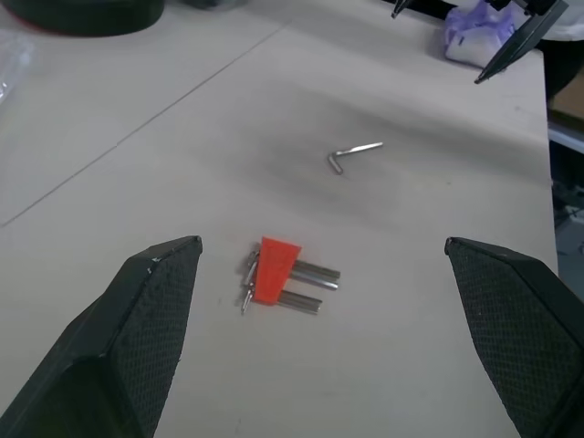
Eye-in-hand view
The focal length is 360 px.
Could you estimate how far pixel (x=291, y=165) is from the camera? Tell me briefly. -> Looking through the camera, pixel (x=291, y=165) is about 32.5 cm away.
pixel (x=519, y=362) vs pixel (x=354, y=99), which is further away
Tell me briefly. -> Checking pixel (x=519, y=362) against pixel (x=354, y=99), the farther from the camera turns out to be pixel (x=354, y=99).
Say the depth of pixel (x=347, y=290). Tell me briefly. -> Looking through the camera, pixel (x=347, y=290) is about 25.1 cm away.
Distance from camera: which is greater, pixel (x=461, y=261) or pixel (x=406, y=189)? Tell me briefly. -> Of pixel (x=461, y=261) and pixel (x=406, y=189), the camera is farther from pixel (x=406, y=189).
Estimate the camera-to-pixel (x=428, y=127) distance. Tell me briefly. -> The z-distance from the camera to pixel (x=428, y=127) is 40.4 cm.
